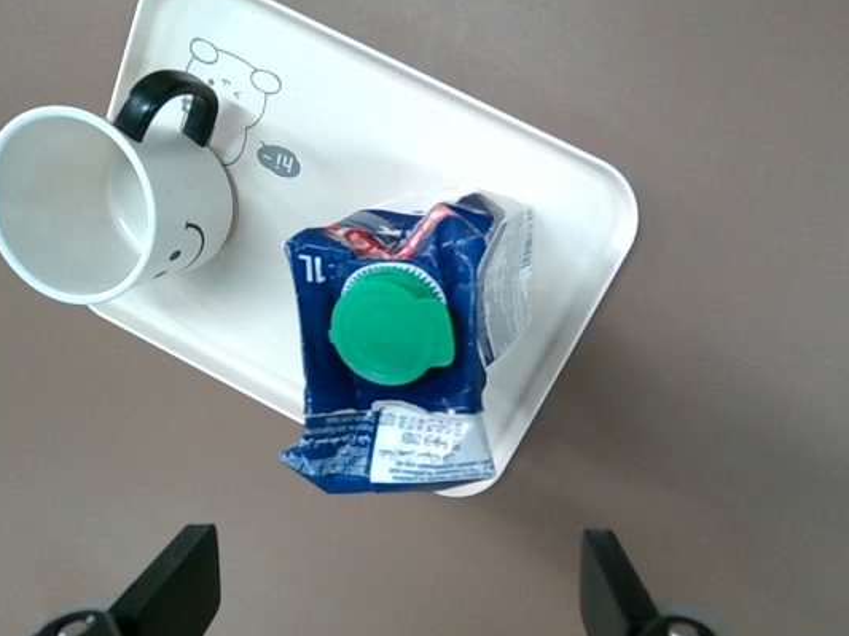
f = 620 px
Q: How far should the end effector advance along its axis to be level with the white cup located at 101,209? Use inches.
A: approx. 8.6in
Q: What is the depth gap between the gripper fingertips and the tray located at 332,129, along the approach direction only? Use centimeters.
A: approx. 20.8cm
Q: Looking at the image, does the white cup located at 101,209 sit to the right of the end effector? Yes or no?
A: no
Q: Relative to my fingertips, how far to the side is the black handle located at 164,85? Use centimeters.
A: left: 12.4cm
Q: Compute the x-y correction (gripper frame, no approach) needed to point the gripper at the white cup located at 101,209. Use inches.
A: left: 7.7in / up: 4.0in
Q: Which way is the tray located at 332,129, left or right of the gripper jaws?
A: left
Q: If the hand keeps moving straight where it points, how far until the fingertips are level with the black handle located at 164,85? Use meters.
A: approx. 0.152m
